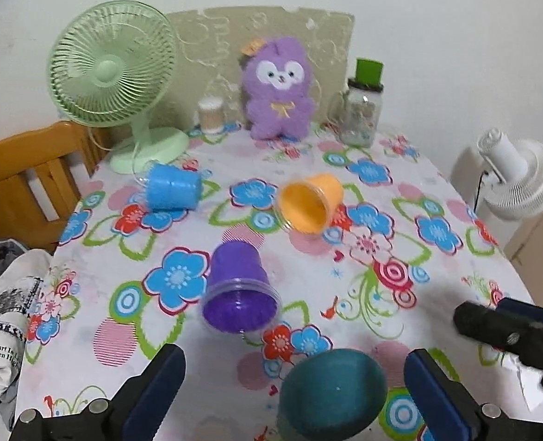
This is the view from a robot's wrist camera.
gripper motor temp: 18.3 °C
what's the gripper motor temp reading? 18.3 °C
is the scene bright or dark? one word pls Bright
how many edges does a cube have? A cube has 12 edges.
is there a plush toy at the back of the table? yes, there is
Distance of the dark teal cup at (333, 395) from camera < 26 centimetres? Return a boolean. True
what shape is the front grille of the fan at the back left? The fan's front grille is round.
